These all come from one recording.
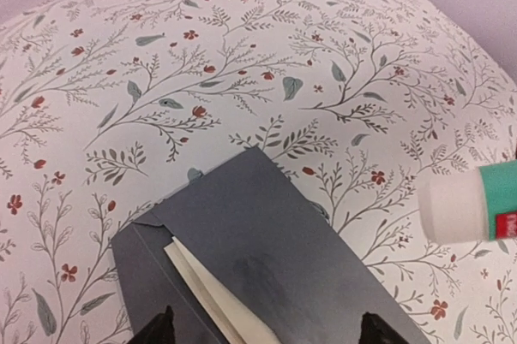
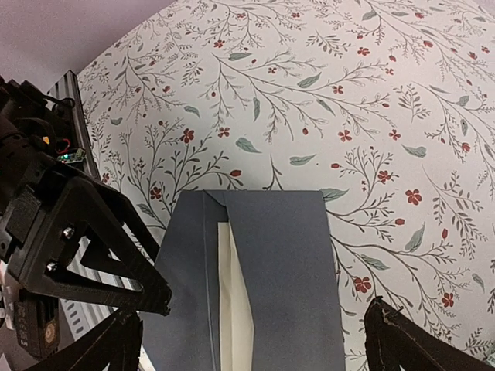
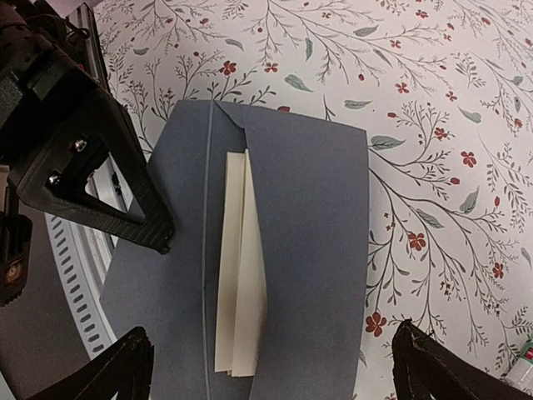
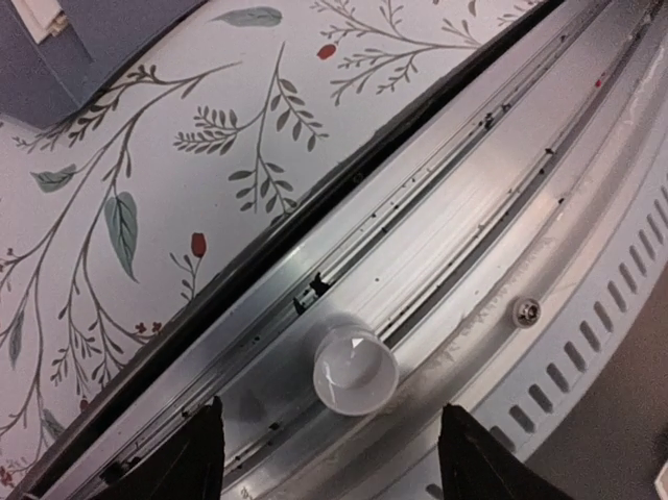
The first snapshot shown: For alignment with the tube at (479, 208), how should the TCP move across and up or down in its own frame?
5.7 centimetres right, 5.3 centimetres up
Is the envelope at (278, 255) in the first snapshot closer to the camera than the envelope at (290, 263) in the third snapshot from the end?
yes
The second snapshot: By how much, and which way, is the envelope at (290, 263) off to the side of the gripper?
3.6 centimetres right
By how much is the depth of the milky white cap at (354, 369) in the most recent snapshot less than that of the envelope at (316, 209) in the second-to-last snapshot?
4.1 centimetres
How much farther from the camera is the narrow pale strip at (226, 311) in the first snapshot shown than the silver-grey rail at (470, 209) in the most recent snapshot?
3.9 centimetres
